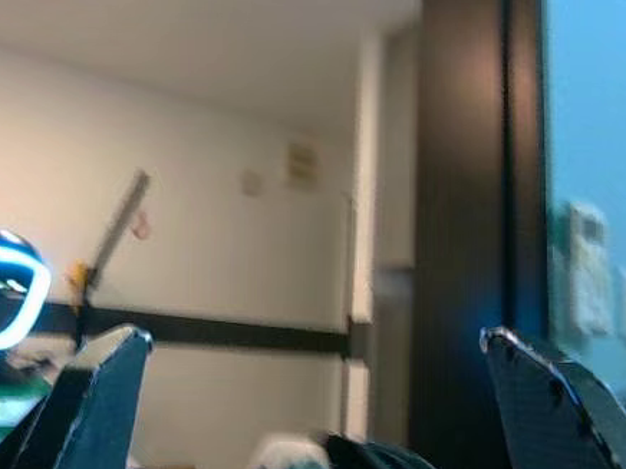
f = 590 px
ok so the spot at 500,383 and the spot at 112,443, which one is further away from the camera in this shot The spot at 500,383.
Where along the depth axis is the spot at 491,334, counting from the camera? Approx. 11.7 centimeters.
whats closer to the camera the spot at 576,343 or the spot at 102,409 The spot at 102,409.
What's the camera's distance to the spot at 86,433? Approx. 7.7 centimeters.
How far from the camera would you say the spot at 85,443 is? Approx. 7.6 centimeters.
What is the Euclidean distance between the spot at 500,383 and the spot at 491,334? Approx. 1.2 centimeters.
